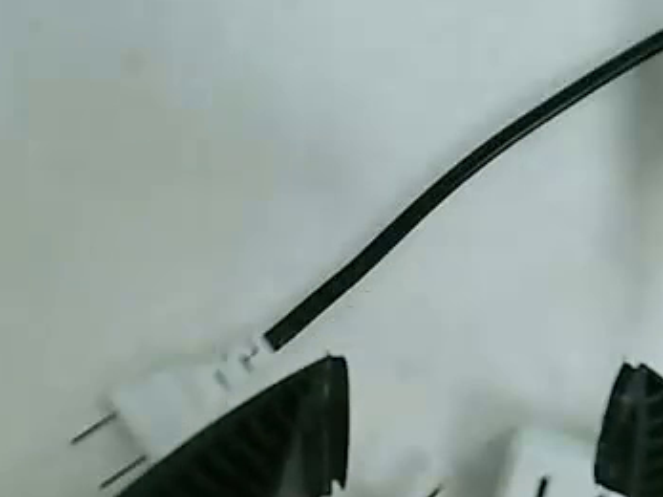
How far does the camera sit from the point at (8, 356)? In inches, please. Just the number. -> 9.4
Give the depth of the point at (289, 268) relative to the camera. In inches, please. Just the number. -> 8.6
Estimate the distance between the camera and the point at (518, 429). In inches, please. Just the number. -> 8.2
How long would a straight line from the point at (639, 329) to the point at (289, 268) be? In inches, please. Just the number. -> 3.4
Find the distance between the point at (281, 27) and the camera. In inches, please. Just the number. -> 8.5
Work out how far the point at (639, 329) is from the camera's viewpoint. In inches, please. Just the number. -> 7.9
